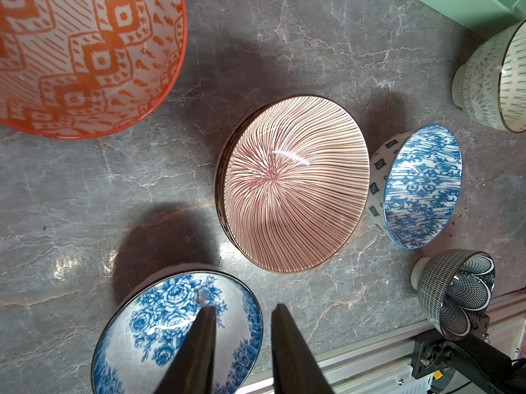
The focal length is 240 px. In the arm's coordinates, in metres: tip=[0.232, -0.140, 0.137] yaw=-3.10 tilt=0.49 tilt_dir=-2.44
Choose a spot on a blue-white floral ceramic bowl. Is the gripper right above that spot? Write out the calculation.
Blue-white floral ceramic bowl: pixel (162, 313)
Spot straight below the gripper: (186, 216)
Error right in the image ≈ -0.025 m
Error up in the image ≈ -0.075 m
Image right, in the arm's axes = (cos(yaw), sin(yaw)) = (cos(-3.10), sin(-3.10)) = (-0.999, -0.042)
Image up, in the arm's axes = (-sin(yaw), cos(yaw)) = (0.042, -0.999)
Move = error right × image right + error up × image up = -0.025 × (-0.999, -0.042) + (-0.075) × (0.042, -0.999) = (0.022, 0.076) m
New position = tip + move = (0.232, -0.140) + (0.022, 0.076) = (0.254, -0.064) m
Distance to move = √(0.022² + 0.076²) = 0.079 m
Lined up (within 0.02 m)? 0.079 ≥ 0.02, so no
